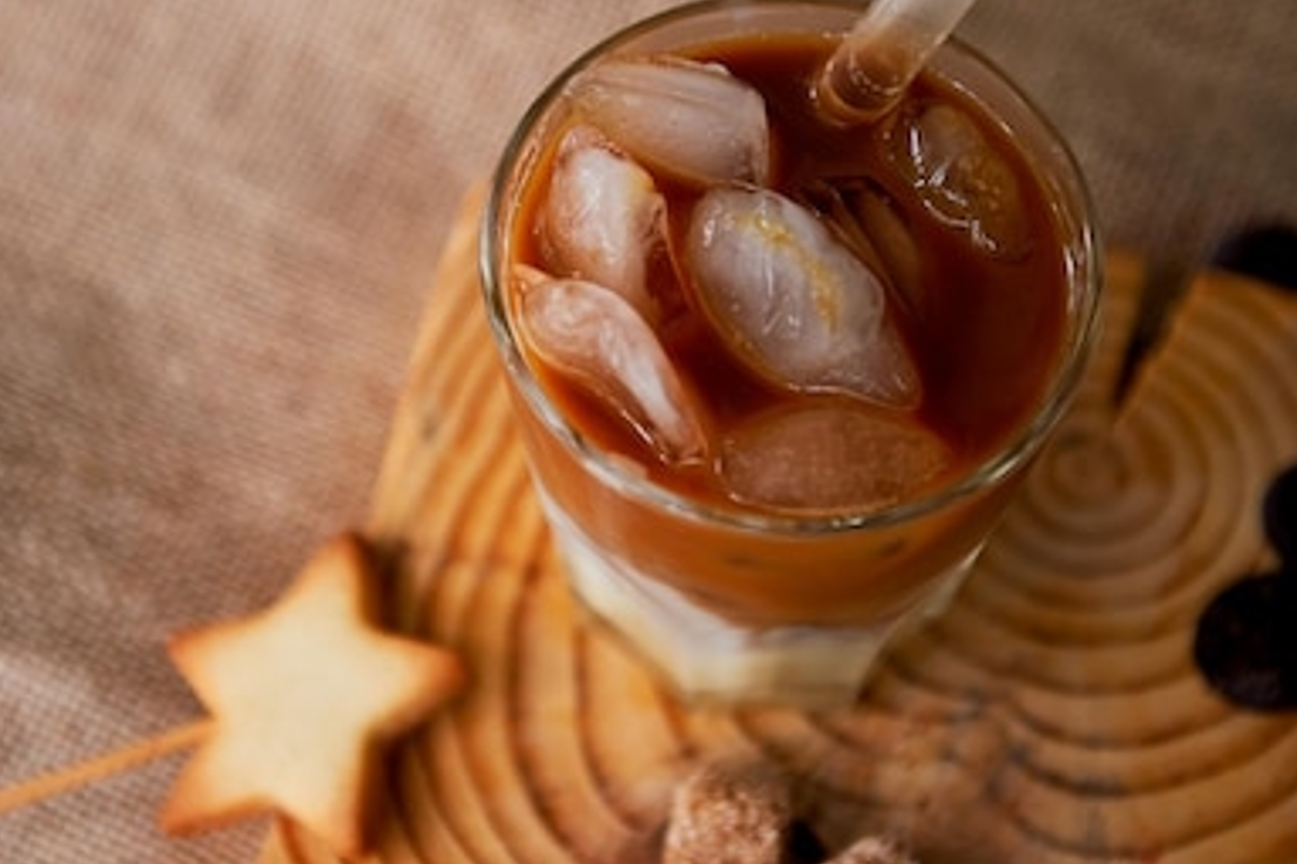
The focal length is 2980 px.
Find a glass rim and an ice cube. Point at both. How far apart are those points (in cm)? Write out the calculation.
Glass rim: pixel (736, 513), depth ≈ 39.0 cm
Ice cube: pixel (831, 459), depth ≈ 39.5 cm
Gap across the image ≈ 1.4 cm
Depth gap = 39.5 - 39.0 = 0.5 cm
Distance = sqrt(gap across the image^2 + depth gap^2) = sqrt(1.4^2 + 0.5^2) = 1.5 cm
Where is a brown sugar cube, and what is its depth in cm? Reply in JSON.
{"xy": [726, 838], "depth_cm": 43.7}
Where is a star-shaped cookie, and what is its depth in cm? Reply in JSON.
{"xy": [306, 706], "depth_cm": 45.3}
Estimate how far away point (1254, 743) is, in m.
0.454
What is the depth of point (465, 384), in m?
0.481
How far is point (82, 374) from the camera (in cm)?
50.5
